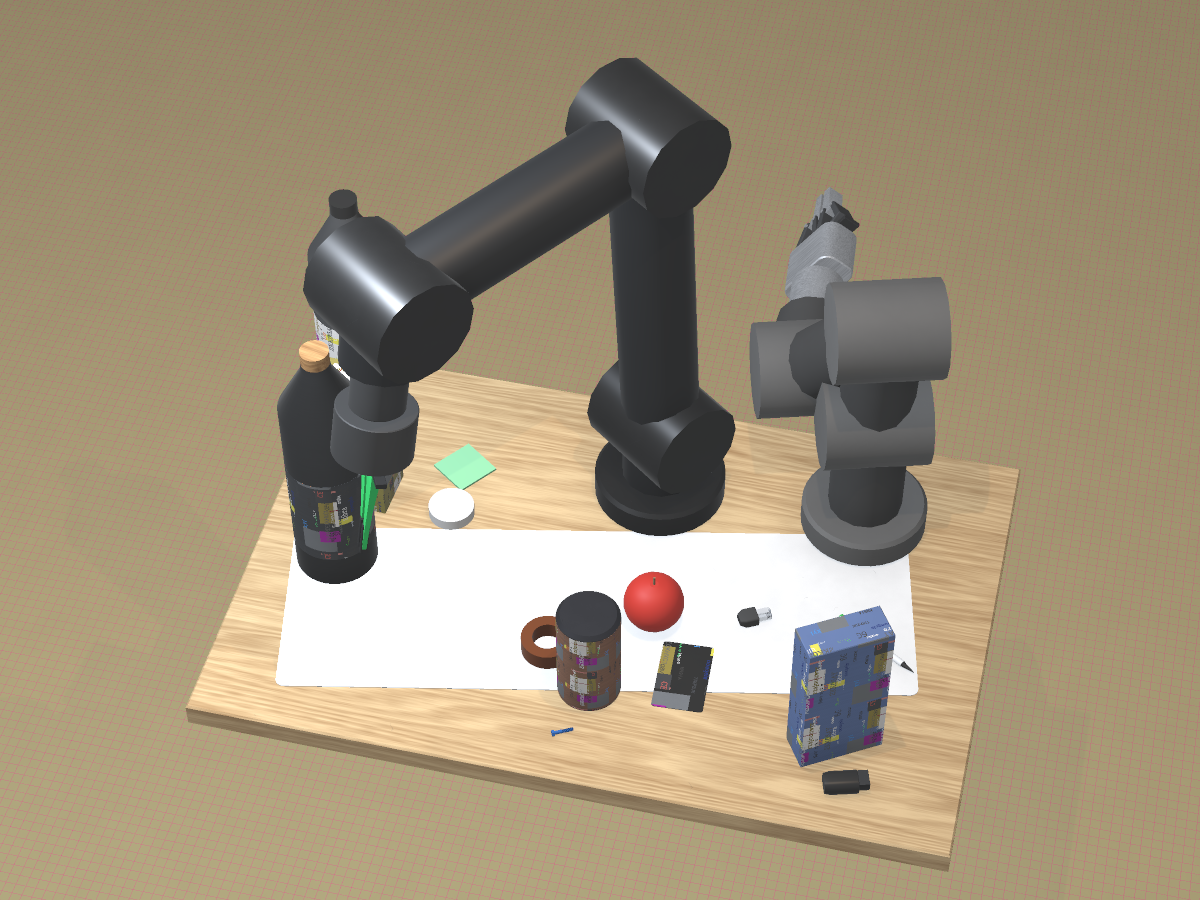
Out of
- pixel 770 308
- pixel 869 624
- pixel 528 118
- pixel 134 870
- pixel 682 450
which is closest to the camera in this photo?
pixel 869 624

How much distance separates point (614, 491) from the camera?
2.91 metres

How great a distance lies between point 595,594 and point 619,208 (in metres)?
0.40

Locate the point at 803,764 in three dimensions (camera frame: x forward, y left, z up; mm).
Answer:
(2697, -206, -318)

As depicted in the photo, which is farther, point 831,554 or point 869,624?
point 831,554

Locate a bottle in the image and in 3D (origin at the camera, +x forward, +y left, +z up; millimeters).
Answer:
(319, 475), at (2736, 287, -26)

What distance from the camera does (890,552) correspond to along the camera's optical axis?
112.74 inches

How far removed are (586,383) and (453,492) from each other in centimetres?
121.5

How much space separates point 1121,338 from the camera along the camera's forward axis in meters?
4.20

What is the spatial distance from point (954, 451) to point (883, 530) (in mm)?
1192

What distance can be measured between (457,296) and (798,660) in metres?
0.50

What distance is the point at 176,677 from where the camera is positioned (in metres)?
3.75

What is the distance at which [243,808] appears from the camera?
11.799 feet

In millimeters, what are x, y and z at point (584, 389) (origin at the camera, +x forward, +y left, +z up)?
(4124, 24, 93)

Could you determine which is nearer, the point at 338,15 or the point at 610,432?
the point at 610,432

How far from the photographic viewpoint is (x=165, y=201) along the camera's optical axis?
14.498ft

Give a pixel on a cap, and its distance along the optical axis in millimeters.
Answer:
(451, 508), 2919 millimeters

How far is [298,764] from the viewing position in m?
3.65

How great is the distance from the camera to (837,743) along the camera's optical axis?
105.92 inches
